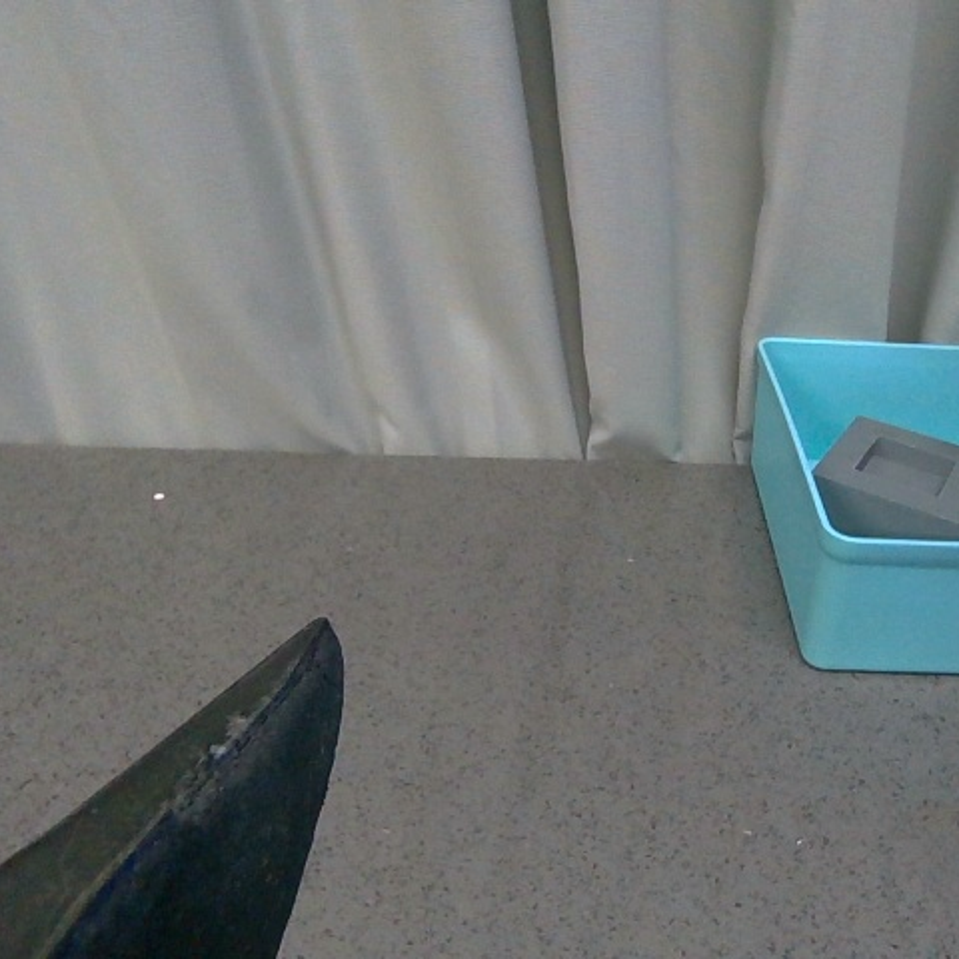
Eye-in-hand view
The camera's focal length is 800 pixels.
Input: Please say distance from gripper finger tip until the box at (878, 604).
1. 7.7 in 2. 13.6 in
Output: 2
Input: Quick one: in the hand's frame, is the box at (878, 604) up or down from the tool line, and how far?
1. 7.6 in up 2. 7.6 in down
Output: 2
